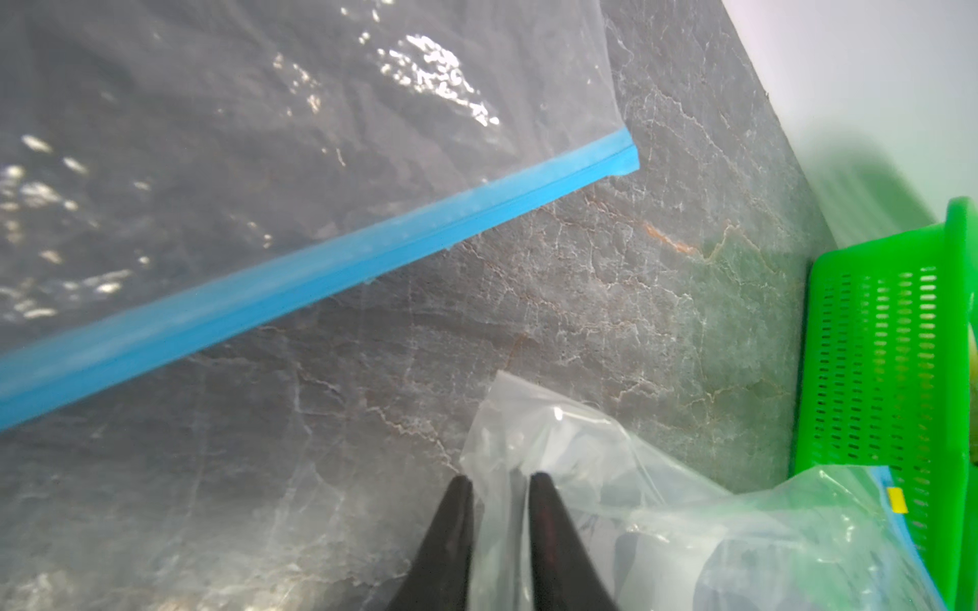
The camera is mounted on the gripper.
What's the fingertip-to-target distance if the target is the blue zip strip at (201, 325), in inches? Number only. 3.2
I want to know the distance between the gripper fingertips and the green basket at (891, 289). Report lengths in inches. Number only. 15.4
